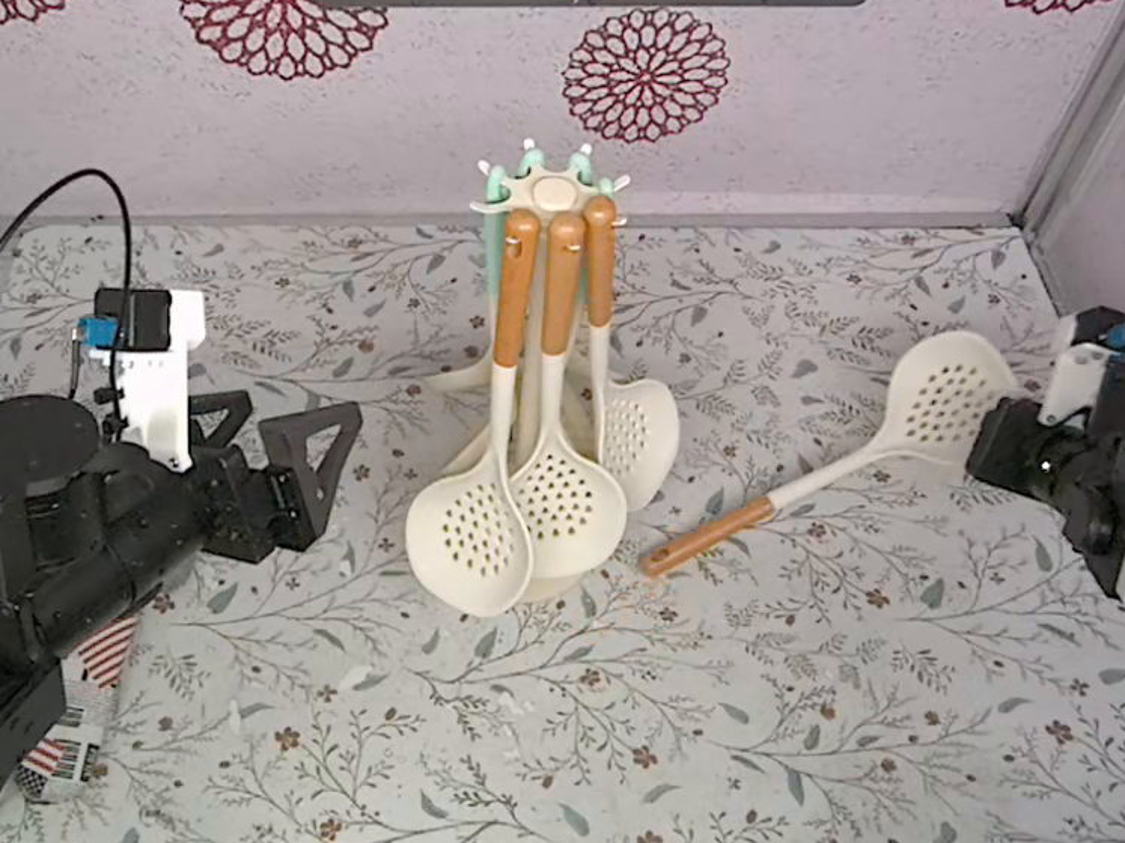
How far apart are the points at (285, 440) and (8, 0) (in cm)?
71.8
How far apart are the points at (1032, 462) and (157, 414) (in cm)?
60.6
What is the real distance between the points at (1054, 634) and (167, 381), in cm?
78.2
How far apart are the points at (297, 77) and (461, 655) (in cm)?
58.9
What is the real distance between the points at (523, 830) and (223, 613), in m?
0.30
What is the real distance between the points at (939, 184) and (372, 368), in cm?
67.4
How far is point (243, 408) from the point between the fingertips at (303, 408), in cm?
4.3
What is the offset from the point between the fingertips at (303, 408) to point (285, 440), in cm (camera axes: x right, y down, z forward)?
0.4, 0.9, -9.8
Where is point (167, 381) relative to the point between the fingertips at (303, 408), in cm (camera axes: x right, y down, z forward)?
-5.5, -2.0, -9.3
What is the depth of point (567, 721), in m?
0.89
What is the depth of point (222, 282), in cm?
118.8
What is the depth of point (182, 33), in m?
1.09
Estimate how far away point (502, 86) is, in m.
1.16
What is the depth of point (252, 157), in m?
1.20
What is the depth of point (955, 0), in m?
1.08
